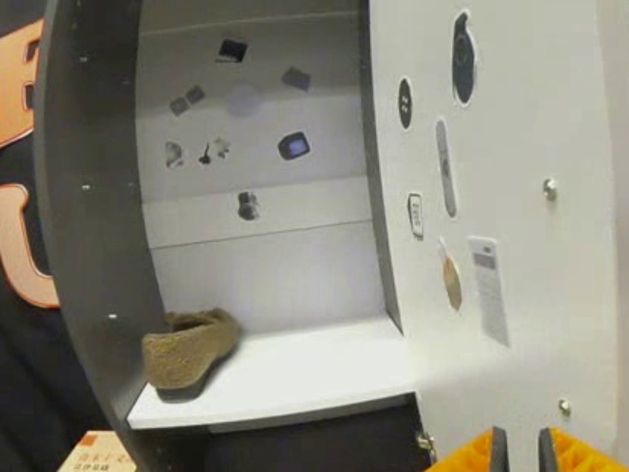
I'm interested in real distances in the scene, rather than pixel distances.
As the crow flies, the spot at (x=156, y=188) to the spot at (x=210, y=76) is 20.1 centimeters.
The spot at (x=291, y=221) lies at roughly 73.9 centimeters from the camera.
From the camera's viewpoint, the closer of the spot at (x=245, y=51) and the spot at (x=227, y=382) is the spot at (x=227, y=382).
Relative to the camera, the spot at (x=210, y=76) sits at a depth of 72.1 centimeters.
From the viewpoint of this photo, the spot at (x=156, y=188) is 72.4 centimeters away.
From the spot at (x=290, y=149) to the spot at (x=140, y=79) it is 27.4 centimeters.
